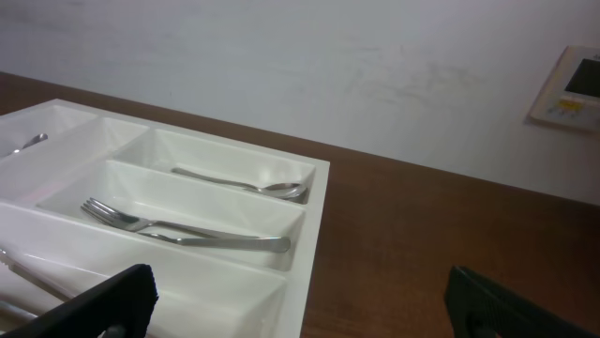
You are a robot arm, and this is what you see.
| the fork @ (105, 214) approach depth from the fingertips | 20.6 centimeters |
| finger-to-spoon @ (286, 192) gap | 31.6 centimeters |
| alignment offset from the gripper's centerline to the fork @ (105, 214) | left by 21.1 centimeters; down by 11.2 centimeters |
